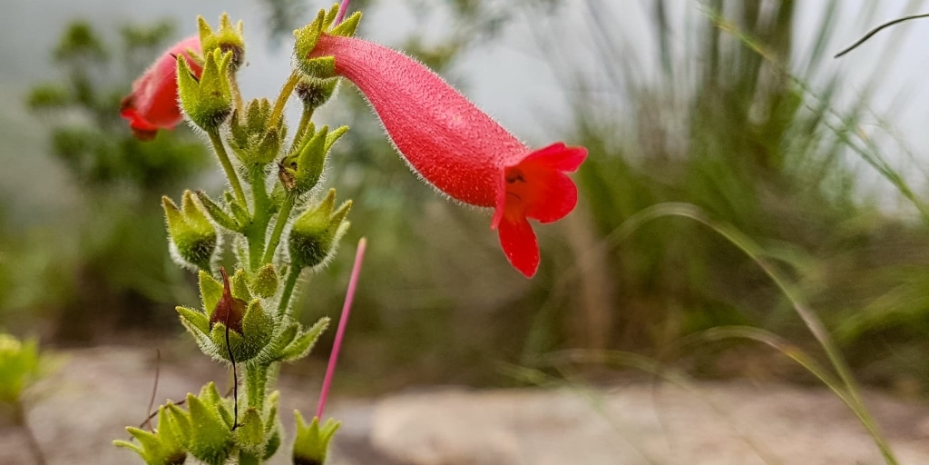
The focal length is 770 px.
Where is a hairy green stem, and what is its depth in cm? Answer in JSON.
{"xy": [228, 167], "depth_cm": 8.4}
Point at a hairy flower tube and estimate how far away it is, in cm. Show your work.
Location: (454, 142)
Edges: (309, 27), (557, 220)
Apparent size = √((557 − 309)² + (220 − 27)²) = 314 px
True size ≈ 3.3 cm
Distance from the camera = focal length × true size ÷ apparent size = 770 × 3.3 ÷ 314 = 8.1 cm
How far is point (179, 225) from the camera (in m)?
0.086
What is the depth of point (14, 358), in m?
0.121
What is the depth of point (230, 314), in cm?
7.4
